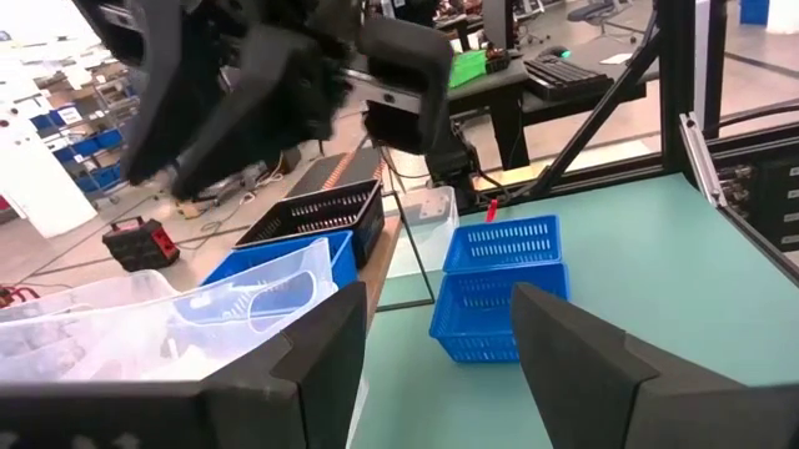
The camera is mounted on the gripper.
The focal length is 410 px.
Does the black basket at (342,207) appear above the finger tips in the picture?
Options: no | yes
yes
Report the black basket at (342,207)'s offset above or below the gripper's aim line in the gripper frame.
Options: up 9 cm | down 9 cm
down 9 cm
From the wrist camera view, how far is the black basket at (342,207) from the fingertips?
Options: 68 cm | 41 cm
41 cm
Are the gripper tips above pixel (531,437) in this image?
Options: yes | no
yes
